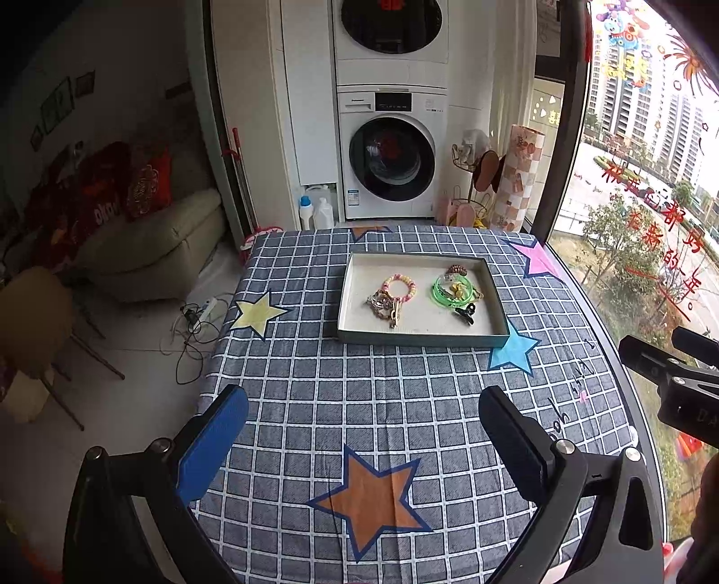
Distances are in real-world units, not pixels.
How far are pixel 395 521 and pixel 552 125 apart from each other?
5.590 feet

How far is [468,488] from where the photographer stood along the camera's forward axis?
290 mm

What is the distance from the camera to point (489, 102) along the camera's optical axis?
1.154 meters

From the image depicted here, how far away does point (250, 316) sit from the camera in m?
0.506

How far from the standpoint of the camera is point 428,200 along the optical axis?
160.1cm

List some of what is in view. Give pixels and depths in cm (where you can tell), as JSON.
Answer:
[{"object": "washing machine", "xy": [391, 162], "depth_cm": 135.4}, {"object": "shallow grey-green tray", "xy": [423, 338], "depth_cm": 43.0}, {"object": "sofa", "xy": [148, 243], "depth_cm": 93.7}, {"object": "chair", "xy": [32, 315]}, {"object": "black hair clip", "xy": [465, 312], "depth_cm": 47.0}, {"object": "blue checked tablecloth", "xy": [360, 391], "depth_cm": 39.9}]

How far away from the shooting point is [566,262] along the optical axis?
1.159 m

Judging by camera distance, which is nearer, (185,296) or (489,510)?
(489,510)

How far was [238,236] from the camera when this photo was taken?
1.438 metres

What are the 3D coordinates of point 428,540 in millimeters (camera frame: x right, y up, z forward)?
(83, -291, 247)

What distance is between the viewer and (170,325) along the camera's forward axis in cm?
120.0

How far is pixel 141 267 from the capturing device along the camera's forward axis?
1.010 meters

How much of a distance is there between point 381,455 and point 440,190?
159.2cm

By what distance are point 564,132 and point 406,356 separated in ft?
4.287

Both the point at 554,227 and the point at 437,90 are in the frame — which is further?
the point at 554,227

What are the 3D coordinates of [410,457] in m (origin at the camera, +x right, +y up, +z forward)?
(0.065, -0.200, 0.328)

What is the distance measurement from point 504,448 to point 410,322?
39.8 cm

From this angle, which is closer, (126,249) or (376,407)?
(376,407)
